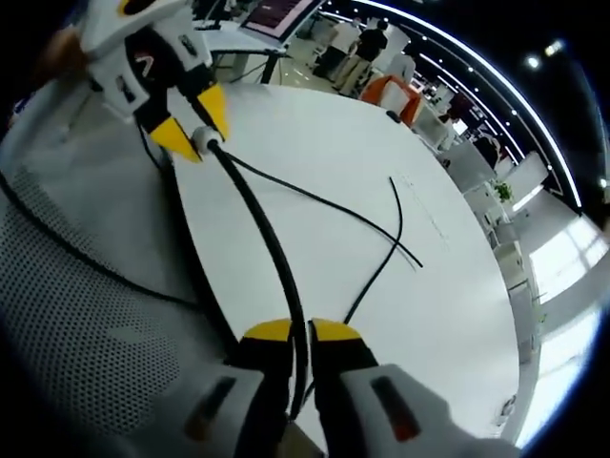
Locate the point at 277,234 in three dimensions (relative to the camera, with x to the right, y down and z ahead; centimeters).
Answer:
(-3.9, 0.6, 28.8)

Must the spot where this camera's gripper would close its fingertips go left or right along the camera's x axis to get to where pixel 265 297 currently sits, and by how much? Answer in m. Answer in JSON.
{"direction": "left", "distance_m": 0.053}

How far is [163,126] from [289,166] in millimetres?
281

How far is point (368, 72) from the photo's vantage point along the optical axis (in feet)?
9.544

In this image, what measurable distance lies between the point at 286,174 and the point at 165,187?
21.2 cm

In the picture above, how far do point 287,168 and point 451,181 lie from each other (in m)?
0.948

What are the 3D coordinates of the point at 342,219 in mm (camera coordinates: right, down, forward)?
(67, -19, 354)

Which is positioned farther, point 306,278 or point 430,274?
point 430,274

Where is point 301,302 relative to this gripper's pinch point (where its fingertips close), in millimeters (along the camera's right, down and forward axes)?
(-8, 33, 126)

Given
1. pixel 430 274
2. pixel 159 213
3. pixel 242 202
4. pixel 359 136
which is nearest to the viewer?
pixel 159 213

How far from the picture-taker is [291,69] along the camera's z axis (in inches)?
122.67

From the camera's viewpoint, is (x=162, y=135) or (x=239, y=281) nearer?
(x=162, y=135)

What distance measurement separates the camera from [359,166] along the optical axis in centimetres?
47.2

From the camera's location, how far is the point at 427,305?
337mm

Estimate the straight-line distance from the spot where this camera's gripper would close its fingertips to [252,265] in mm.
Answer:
145

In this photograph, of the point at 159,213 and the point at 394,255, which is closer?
the point at 159,213

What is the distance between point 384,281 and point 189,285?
0.302m

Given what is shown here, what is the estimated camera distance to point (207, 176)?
286 millimetres

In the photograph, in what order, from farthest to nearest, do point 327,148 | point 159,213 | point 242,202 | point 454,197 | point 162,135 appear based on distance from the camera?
point 454,197
point 327,148
point 242,202
point 159,213
point 162,135

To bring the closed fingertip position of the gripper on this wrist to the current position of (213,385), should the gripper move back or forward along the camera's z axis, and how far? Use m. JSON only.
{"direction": "back", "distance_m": 0.083}

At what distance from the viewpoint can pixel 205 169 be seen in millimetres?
291

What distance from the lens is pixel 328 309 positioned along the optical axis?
0.261m

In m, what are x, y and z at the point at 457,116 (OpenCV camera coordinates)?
(2.046, -1.516, 1.769)

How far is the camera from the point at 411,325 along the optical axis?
299 mm

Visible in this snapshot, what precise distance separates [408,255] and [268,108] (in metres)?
0.496

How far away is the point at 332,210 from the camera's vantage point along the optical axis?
0.355 m

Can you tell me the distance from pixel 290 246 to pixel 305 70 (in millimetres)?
4753
